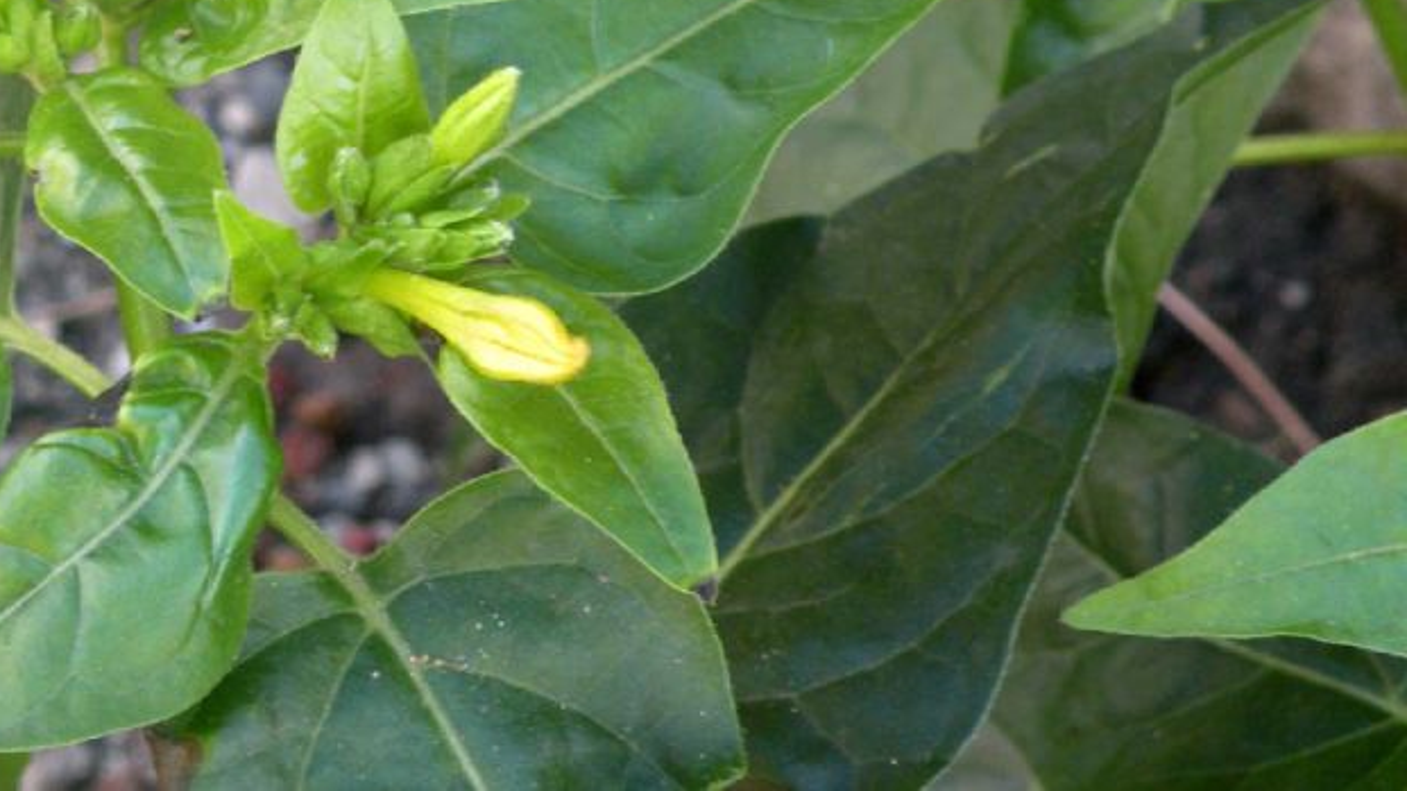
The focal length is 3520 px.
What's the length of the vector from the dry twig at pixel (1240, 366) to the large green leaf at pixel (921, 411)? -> 182mm
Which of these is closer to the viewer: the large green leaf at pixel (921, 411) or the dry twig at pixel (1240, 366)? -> The large green leaf
